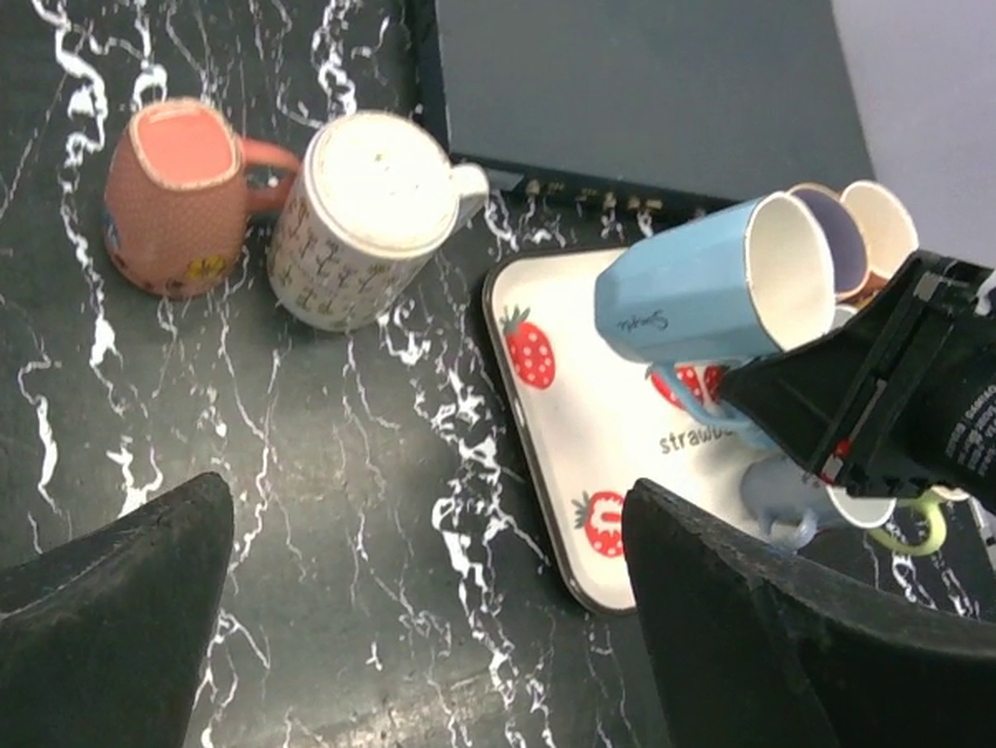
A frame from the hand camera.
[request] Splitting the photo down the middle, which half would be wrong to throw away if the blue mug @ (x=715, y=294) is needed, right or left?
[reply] Right
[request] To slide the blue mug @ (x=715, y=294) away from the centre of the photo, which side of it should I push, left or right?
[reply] Left
